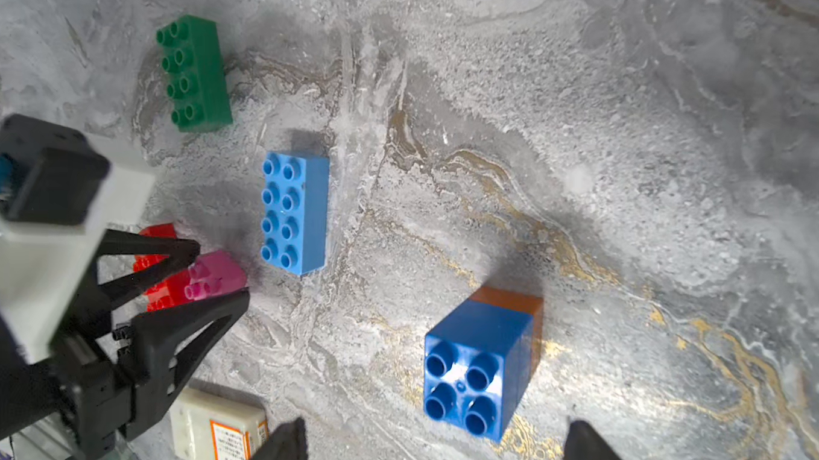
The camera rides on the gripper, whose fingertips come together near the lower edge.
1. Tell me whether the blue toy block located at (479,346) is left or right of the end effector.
Right.
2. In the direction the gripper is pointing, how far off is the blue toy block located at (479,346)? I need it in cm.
About 4.8 cm, forward only.
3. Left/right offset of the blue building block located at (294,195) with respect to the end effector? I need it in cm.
8.1 cm left to line up with the blue building block located at (294,195).
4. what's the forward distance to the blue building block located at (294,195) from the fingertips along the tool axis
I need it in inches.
Close to 5.7 in.
